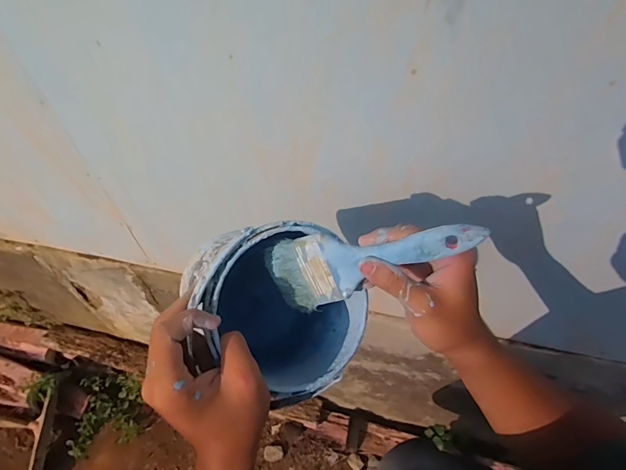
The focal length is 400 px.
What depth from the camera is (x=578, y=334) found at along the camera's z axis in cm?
79.3

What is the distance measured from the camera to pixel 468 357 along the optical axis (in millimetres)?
355

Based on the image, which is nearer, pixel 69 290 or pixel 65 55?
pixel 65 55

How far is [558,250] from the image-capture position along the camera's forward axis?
0.632 metres

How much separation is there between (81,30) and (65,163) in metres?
0.323

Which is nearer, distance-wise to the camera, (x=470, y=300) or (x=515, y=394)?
(x=470, y=300)

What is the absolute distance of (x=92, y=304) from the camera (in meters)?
1.346

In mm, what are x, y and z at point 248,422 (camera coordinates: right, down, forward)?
(-49, 143, 305)

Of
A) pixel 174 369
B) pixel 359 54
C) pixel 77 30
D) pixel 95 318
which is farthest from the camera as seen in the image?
pixel 95 318

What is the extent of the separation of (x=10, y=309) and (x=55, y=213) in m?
0.869

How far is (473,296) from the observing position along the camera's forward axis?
340mm

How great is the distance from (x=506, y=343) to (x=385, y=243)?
0.676 metres

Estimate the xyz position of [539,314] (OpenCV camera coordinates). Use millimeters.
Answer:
(433, 152, 762)

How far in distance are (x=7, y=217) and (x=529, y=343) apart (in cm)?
129.0

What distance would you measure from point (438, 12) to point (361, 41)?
0.089 metres

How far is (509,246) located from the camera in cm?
65.5

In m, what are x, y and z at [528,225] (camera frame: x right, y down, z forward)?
(0.330, -0.014, 0.612)

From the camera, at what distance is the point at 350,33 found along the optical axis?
46.7 cm

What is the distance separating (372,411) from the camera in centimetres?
143.2

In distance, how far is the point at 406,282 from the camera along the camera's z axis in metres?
0.328

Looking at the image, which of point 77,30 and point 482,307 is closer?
point 77,30

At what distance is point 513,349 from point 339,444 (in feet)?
2.636

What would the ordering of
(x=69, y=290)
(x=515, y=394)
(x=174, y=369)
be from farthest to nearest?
(x=69, y=290) → (x=515, y=394) → (x=174, y=369)
